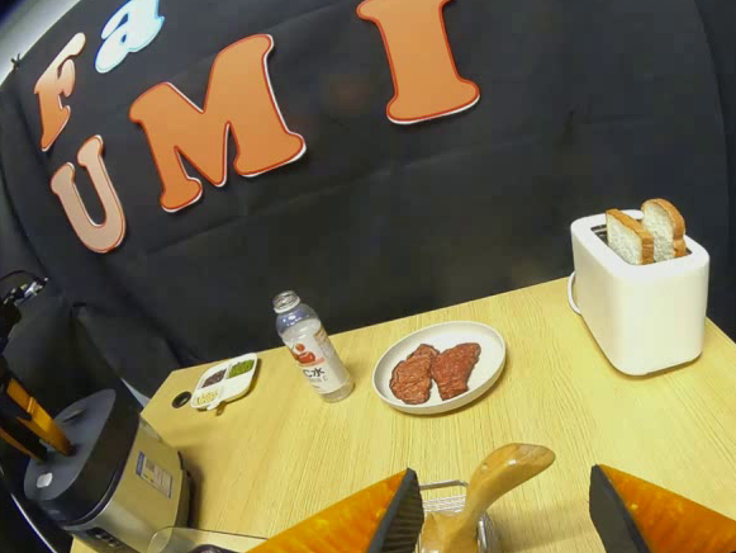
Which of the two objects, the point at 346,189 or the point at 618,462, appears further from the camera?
the point at 346,189

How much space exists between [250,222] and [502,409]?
0.60 metres

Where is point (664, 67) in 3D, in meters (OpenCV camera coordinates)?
(0.480, -0.444, 0.490)

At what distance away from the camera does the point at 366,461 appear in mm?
446

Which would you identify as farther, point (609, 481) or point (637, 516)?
point (609, 481)

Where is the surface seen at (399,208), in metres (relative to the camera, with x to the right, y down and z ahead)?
(0.053, -0.136, 0.715)

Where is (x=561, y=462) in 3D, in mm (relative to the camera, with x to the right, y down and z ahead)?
(176, 207, 324)

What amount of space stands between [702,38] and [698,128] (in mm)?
220

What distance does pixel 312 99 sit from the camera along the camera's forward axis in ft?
2.15

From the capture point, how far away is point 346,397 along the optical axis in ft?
1.94

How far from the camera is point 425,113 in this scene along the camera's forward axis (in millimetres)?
634

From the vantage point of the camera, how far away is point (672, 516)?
0.07 m

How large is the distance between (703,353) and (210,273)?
907 millimetres

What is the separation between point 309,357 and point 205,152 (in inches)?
19.63

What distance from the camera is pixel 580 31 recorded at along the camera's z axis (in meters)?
0.51

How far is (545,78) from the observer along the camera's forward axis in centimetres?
56.3

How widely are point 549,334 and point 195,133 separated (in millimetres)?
766

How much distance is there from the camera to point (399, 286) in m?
0.78

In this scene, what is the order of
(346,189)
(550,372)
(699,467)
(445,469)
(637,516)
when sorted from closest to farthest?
1. (637,516)
2. (699,467)
3. (445,469)
4. (550,372)
5. (346,189)

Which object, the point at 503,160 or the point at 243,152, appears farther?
the point at 243,152

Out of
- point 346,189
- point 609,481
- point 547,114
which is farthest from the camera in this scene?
point 346,189

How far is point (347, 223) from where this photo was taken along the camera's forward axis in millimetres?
748

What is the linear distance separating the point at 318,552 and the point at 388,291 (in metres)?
0.71
